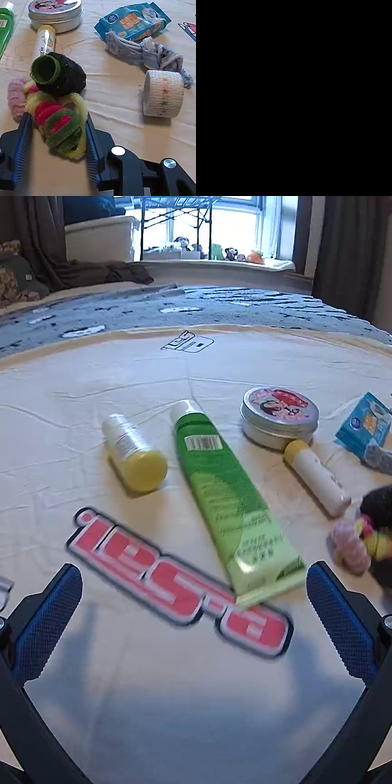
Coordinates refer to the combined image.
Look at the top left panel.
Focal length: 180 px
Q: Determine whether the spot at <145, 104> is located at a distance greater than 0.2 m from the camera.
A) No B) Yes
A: A
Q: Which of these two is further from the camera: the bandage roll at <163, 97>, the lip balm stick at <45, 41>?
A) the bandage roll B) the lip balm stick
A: B
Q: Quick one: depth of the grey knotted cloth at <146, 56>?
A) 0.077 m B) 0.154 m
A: B
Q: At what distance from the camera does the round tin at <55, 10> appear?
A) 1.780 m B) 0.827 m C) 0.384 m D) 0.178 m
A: D
